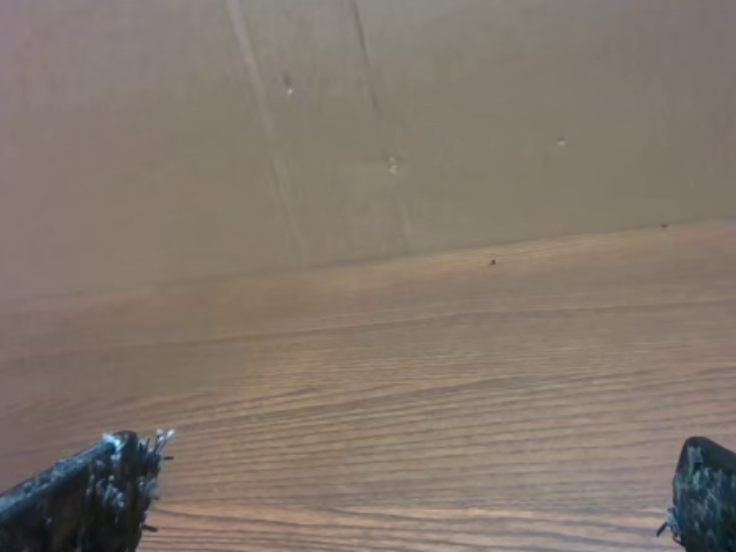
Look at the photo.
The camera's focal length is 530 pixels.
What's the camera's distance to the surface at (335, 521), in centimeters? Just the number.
32.4
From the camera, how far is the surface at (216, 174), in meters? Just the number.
0.689
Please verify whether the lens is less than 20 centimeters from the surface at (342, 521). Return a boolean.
false
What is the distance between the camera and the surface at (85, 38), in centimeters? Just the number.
65.7
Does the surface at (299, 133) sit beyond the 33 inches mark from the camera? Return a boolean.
false
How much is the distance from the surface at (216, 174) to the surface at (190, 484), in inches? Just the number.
16.3
